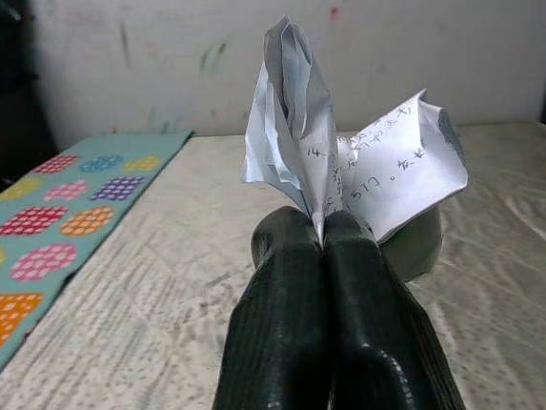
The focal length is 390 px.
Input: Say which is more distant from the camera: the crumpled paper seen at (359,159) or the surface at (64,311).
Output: the surface at (64,311)
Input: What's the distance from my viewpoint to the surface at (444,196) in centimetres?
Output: 11.3 cm
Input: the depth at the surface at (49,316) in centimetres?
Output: 69.2 cm
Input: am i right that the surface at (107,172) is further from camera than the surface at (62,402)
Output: yes
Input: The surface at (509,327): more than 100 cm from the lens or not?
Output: no
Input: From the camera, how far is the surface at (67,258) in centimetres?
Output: 83.2 cm
